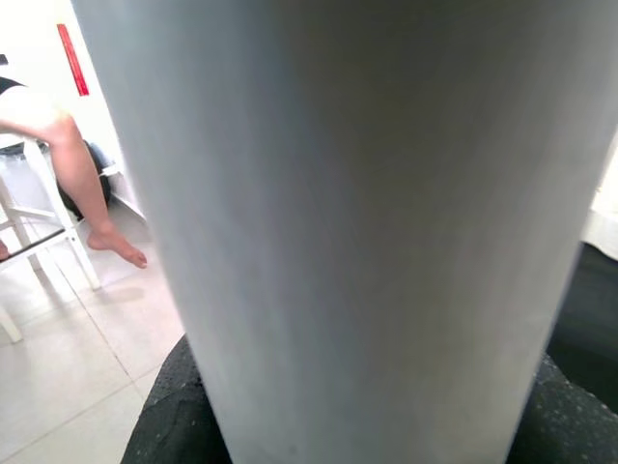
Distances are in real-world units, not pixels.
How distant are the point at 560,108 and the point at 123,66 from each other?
0.171 feet

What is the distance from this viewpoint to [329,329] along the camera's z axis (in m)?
0.05

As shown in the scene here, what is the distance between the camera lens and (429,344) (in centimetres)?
5.3

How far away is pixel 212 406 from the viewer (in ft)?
0.21

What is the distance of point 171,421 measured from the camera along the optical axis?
0.206ft

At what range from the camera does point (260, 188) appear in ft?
0.15

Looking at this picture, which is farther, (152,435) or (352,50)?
(152,435)

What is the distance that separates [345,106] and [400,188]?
0.01 meters

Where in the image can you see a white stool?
(52, 242)

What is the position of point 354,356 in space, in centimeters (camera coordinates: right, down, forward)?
(0.6, 1.8, 5.4)

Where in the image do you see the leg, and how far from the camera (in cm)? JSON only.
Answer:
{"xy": [366, 221], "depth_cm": 4.6}

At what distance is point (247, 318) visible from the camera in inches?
2.14

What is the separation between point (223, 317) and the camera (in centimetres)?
5.7

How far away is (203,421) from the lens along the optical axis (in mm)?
64

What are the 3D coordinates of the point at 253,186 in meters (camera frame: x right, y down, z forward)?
(-0.006, -0.005, 0.046)

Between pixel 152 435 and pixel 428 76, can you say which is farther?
pixel 152 435

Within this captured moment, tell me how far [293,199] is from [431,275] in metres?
0.02
